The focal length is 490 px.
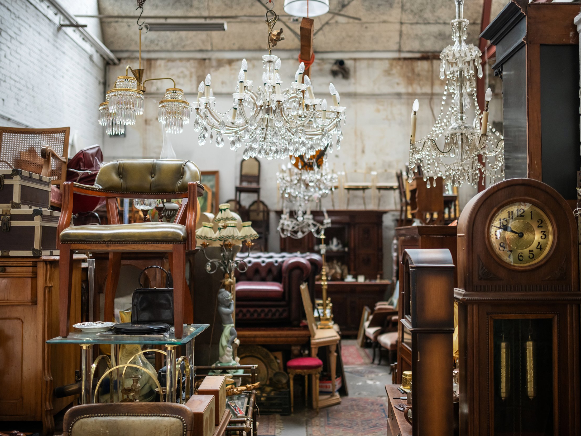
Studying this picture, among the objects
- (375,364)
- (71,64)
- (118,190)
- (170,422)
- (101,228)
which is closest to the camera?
(170,422)

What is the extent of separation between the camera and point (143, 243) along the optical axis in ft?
8.10

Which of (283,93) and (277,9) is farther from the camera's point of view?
(277,9)

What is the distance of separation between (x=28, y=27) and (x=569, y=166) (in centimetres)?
734

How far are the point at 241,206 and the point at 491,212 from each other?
24.0 ft

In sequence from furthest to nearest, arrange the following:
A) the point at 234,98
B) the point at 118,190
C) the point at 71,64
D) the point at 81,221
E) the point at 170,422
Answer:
the point at 71,64 → the point at 81,221 → the point at 234,98 → the point at 118,190 → the point at 170,422

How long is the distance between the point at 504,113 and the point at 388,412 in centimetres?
201

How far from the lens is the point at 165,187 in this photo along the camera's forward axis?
2.99 meters

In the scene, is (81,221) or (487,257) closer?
(487,257)

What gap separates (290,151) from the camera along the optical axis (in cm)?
424

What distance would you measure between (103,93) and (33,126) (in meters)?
2.80

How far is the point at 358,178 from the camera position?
975 centimetres

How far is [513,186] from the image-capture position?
2.37 metres

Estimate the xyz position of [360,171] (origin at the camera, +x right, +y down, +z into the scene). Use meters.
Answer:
(1.41, -0.94, 9.76)

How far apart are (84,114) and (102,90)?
3.44ft

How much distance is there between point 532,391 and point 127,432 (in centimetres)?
189

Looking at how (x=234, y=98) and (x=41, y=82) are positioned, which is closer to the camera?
(x=234, y=98)

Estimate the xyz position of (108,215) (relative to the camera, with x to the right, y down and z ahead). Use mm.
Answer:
(-1168, -18, 3185)

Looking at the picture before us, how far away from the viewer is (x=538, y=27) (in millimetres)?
2633

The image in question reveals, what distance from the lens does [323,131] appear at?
160 inches

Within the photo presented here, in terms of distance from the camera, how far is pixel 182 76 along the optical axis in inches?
391

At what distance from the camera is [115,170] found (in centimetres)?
300

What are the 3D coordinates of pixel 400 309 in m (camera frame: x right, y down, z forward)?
(0.91, 0.76, 4.03)
